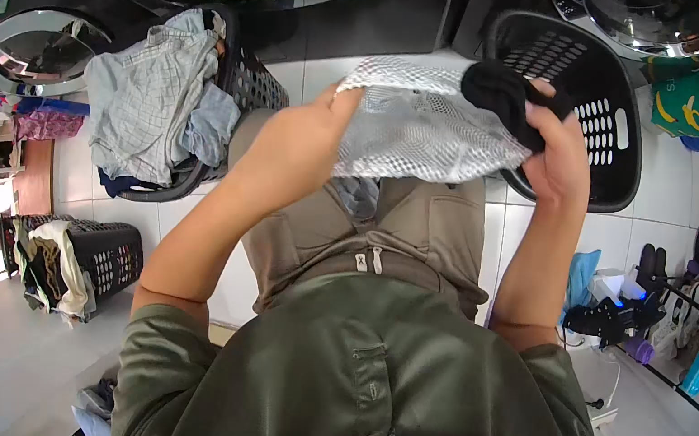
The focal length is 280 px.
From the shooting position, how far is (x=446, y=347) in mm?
205

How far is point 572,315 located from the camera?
0.641m

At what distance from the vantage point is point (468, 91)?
186 millimetres

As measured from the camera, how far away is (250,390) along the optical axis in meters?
0.169

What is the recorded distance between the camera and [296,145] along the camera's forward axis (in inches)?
7.98

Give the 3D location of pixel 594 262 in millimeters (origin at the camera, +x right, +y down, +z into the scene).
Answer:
(791, 131, 631)

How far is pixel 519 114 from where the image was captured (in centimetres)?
17.4

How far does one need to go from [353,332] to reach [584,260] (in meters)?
0.835

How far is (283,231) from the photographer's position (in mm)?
387

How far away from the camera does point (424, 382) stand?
179 mm

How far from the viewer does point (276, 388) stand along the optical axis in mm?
176

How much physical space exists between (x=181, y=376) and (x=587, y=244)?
3.267ft

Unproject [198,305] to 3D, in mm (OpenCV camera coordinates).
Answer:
(-160, 90, 252)

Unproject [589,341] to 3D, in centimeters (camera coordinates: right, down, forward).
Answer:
(84.1, 41.9, 62.2)
